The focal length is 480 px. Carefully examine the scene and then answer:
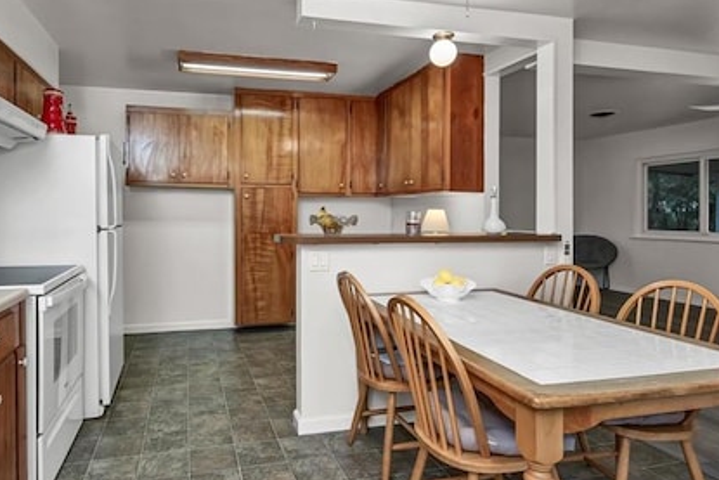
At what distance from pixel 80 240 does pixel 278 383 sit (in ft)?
5.38

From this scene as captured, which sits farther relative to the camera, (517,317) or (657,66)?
(657,66)

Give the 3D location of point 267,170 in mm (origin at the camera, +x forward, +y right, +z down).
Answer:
(4579, -908, -678)

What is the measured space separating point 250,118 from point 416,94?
157 centimetres

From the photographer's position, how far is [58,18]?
2.80m

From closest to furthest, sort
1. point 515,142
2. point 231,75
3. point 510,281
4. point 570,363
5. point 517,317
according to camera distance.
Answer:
point 570,363 → point 517,317 → point 510,281 → point 231,75 → point 515,142

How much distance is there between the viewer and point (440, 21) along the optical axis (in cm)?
293

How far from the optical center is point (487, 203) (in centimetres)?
380

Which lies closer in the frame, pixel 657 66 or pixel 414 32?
pixel 414 32

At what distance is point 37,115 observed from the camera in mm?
2920

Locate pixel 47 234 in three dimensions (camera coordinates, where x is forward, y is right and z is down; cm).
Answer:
(253, -178, -3)

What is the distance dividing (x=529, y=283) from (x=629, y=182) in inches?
212

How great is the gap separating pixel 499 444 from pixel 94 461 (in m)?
1.89

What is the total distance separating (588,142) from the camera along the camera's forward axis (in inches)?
323

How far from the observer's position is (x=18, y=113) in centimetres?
192

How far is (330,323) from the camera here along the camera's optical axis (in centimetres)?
273

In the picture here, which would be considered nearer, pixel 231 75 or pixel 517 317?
pixel 517 317

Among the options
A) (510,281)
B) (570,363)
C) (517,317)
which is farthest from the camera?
(510,281)

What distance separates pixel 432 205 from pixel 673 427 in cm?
274

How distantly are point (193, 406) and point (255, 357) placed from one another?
1.01 m

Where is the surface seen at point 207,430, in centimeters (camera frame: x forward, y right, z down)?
(263, -86, 106)

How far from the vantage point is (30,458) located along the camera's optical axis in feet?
5.95

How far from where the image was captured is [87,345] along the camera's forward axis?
104 inches
